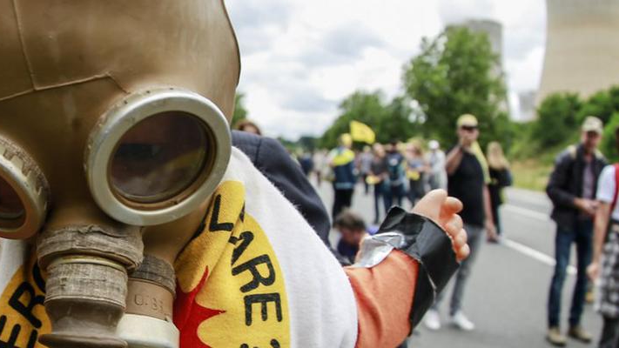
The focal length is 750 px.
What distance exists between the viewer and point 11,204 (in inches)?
31.1

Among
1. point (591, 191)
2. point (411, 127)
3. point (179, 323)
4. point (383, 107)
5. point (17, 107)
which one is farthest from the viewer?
point (383, 107)

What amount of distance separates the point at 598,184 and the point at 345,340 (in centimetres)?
529

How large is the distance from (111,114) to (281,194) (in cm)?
42

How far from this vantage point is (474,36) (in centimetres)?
4179

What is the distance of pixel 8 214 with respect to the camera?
30.9 inches

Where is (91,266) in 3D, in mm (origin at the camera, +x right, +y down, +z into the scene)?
(-220, 94, 739)

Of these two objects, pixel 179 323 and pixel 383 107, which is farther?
pixel 383 107

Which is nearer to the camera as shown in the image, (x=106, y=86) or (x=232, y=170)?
(x=106, y=86)

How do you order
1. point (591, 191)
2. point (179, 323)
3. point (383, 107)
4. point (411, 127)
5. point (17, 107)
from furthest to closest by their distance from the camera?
point (383, 107)
point (411, 127)
point (591, 191)
point (179, 323)
point (17, 107)

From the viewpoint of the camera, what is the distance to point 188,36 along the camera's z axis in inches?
30.9

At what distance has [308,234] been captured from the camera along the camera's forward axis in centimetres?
104

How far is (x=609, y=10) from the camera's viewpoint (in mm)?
37066

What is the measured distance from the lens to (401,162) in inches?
575

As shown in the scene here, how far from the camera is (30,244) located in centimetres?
92

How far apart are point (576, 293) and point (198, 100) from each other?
6.16m

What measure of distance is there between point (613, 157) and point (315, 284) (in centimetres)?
2847

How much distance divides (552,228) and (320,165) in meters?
18.3

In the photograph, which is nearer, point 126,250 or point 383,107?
point 126,250

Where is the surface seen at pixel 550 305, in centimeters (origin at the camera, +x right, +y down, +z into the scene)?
(193, 107, 639)

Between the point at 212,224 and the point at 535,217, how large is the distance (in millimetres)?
16561

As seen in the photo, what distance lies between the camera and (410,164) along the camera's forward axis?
13.3 m

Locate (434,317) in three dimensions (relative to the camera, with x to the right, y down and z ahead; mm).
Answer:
(1098, 1280, 6897)
